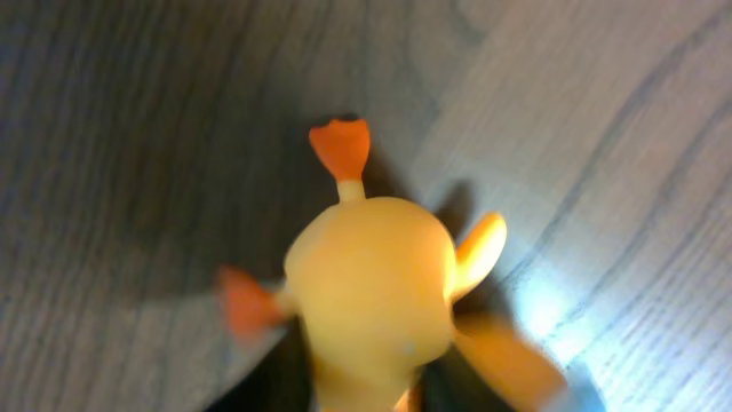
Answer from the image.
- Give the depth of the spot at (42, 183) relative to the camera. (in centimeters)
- ~10.4 cm
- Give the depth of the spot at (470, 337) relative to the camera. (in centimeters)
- ~11.9 cm
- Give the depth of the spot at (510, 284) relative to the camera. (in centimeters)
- ~11.9 cm
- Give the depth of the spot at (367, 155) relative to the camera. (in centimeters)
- ~10.5 cm
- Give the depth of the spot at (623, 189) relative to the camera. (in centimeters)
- ~11.5 cm
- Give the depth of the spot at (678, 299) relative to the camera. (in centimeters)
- ~12.5 cm
